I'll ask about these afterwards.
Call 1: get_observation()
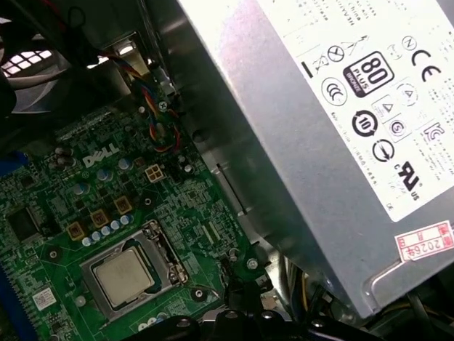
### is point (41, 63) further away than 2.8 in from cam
Yes.

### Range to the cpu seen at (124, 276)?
Depth: 7.8 in.

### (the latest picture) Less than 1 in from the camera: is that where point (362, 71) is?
No.

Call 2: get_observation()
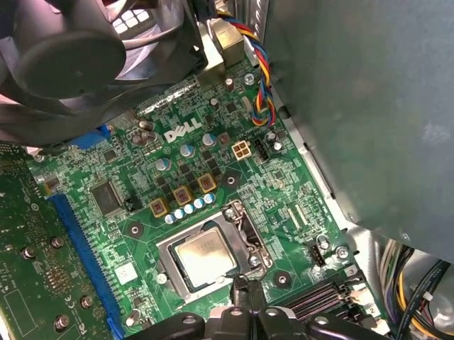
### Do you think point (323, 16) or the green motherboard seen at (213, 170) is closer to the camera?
Point (323, 16) is in front.

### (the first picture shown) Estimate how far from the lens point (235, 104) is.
Its depth is about 2.9 in.

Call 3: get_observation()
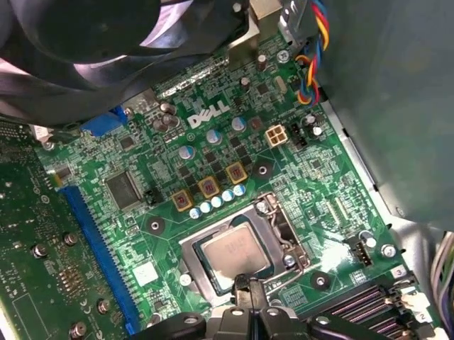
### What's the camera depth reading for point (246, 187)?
6.8 in.

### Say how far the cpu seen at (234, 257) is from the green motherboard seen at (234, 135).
Around 2.9 in.

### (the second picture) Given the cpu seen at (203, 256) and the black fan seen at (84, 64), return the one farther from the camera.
The cpu is the more distant one.

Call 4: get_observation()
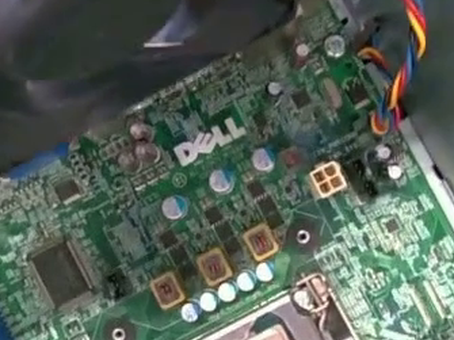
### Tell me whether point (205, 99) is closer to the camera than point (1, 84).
No.

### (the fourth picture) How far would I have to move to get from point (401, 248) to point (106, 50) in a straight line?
roughly 5.2 in

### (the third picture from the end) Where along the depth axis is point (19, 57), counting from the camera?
Close to 3.3 in.

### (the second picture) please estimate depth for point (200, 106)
Close to 7.7 in.

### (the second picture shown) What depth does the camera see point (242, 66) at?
7.7 in.

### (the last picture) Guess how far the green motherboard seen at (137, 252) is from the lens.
Looks like 7.6 in.

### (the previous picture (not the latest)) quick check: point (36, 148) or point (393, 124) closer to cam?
Going with point (393, 124).

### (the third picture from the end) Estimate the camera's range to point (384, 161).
Approximately 4.2 in.

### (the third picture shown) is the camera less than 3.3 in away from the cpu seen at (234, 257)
No.

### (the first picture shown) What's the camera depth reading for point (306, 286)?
Close to 8.2 in.

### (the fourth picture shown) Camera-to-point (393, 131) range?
I'd estimate 7.8 in.

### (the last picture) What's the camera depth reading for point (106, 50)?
Maybe 4.3 in.

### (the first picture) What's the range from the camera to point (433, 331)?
The camera is 6.1 in from point (433, 331).

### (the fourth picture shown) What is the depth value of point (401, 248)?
Around 7.6 in.

